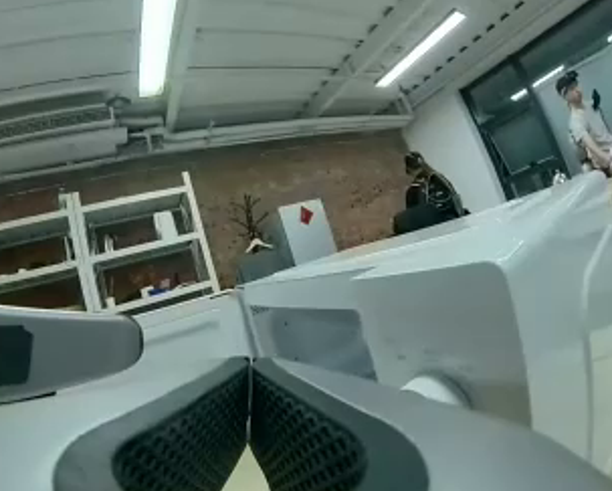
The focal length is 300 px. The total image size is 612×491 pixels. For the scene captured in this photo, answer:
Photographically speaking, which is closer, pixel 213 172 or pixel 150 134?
pixel 150 134

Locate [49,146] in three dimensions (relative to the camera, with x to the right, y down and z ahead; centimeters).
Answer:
(-223.9, -84.4, 202.4)

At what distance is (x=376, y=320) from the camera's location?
0.565 feet

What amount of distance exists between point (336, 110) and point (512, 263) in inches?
173.60

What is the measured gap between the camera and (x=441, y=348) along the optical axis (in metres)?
0.134

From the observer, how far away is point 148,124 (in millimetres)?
2605

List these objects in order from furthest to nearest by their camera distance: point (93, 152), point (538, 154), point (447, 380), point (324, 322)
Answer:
point (538, 154) > point (93, 152) > point (324, 322) > point (447, 380)

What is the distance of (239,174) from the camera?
3409 mm

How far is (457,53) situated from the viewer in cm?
361.7

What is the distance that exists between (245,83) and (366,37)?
4.481ft

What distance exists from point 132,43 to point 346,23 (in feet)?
6.293

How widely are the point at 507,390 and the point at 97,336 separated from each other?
0.541ft

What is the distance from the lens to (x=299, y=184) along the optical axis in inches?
148.23

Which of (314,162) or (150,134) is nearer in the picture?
(150,134)

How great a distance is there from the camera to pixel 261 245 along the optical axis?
279.6cm

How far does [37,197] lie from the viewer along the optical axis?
7.525 ft

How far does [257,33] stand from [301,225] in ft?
5.900

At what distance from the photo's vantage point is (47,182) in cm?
235.9

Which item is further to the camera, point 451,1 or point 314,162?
point 314,162

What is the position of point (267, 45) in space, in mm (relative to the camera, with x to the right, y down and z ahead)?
(-307, -1821, 2423)

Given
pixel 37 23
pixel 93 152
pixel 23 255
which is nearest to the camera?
pixel 37 23

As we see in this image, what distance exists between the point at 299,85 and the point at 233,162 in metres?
1.212

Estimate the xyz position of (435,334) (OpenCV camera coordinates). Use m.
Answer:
(0.059, 0.041, 0.136)
